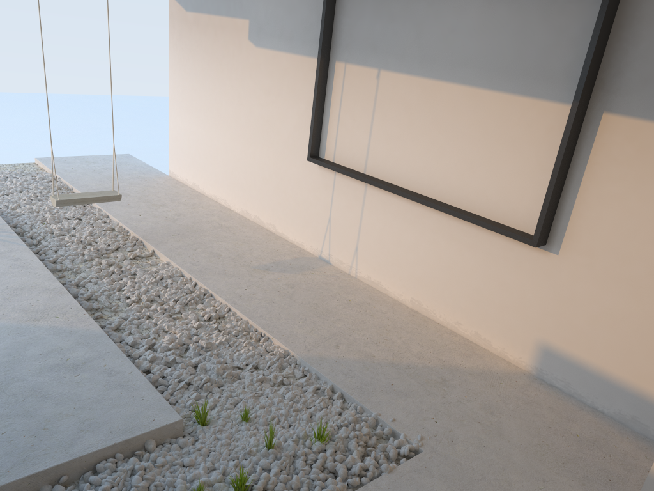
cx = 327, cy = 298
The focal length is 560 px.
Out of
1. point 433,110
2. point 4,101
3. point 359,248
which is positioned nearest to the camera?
point 433,110

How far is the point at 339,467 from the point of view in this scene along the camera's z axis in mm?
2386

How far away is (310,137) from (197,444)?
2557 millimetres

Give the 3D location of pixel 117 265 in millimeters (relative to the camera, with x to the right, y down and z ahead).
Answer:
(-1494, -237, 4026)

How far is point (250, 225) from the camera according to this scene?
16.7 feet

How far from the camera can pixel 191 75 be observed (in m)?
5.48

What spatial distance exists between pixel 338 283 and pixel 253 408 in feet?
5.28

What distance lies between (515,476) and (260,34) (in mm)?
3821

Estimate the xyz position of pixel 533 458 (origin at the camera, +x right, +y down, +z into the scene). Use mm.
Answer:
(956, 739, 2609)

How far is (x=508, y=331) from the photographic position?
336 centimetres

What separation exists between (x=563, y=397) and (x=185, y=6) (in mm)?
4759

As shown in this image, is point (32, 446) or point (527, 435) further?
point (527, 435)

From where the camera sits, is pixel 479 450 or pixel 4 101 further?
pixel 4 101

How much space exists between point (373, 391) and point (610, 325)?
49.7 inches

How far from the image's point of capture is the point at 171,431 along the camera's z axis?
246 centimetres

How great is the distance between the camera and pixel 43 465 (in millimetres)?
2137

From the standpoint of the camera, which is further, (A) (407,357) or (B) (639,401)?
(A) (407,357)

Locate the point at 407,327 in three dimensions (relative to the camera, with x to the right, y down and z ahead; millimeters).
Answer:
(523, 182, 3651)

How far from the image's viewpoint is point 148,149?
10.3 metres

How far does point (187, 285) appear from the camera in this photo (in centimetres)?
388

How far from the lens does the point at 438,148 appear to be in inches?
136

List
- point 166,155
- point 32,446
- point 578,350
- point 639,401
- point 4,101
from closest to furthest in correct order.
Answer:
point 32,446
point 639,401
point 578,350
point 166,155
point 4,101

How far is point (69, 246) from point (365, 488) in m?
3.09
